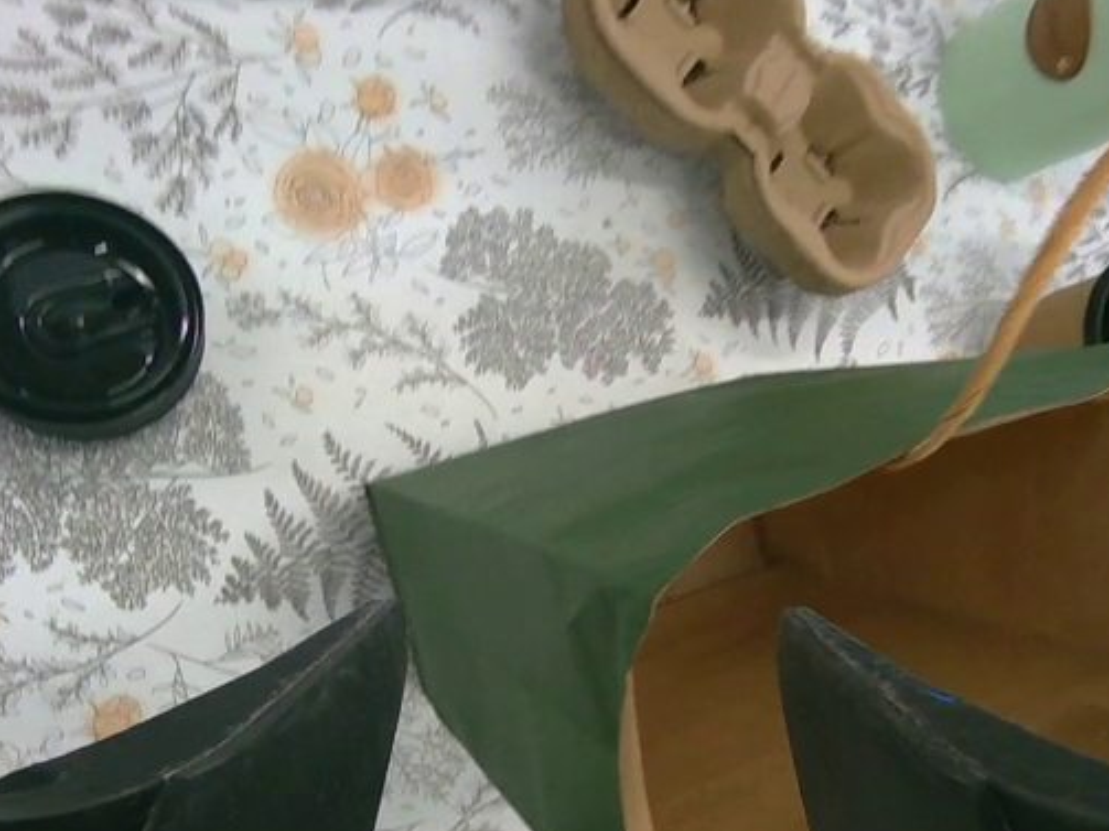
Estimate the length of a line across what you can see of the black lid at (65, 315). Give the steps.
Physical size ≈ 8.7 cm
Edge pixels: (3, 409), (132, 215)
Apparent size = sqrt((132 - 3)^2 + (409 - 215)^2) = 233 px
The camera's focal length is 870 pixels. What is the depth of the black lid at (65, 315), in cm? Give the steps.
Distance = focal length * physical size / apparent size = 870 * 8.7 / 233 = 32.5 cm
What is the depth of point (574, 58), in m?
0.40
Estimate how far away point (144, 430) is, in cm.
36.9
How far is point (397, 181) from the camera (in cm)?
40.9
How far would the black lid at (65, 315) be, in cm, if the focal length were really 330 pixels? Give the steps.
Distance = focal length * physical size / apparent size = 330 * 8.7 / 233 = 12.3 cm
